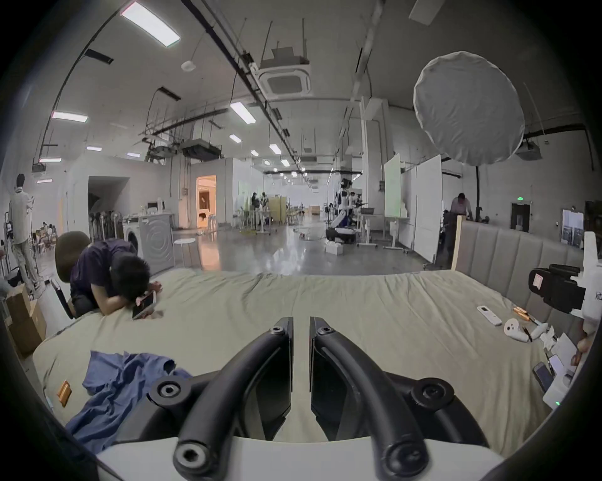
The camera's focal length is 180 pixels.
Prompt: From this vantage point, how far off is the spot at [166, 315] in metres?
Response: 0.524 metres

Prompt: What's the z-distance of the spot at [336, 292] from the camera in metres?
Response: 0.800 metres

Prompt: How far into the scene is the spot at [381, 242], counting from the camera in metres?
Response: 4.162 metres

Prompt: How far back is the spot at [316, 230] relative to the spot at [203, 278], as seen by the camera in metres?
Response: 4.700 metres

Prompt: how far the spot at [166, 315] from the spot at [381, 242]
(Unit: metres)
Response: 4.438 metres

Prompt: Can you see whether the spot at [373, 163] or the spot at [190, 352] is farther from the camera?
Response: the spot at [373, 163]

